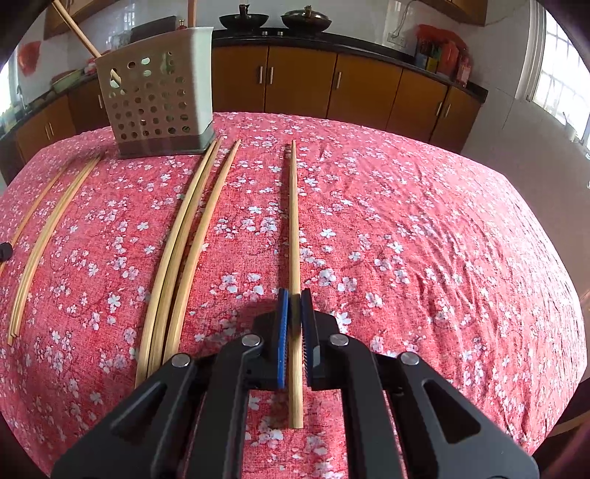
Question: What is the depth value of the perforated metal utensil holder near (155, 99) in centimeters?
Answer: 17.1 centimeters, roughly.

Question: Is the spot at pixel (179, 143) in excess of 12 centimeters from the lens? True or false?
Answer: true

Question: closer to camera: the spot at pixel (391, 70) or the spot at pixel (252, 228)?
Answer: The spot at pixel (252, 228), I think.

Question: nearer the camera? the spot at pixel (345, 119) or the spot at pixel (184, 189)
Answer: The spot at pixel (184, 189) sits closer.

Question: Give me the depth of the spot at pixel (347, 88). Report lengths in centimeters.
Answer: Roughly 111.3 centimeters.

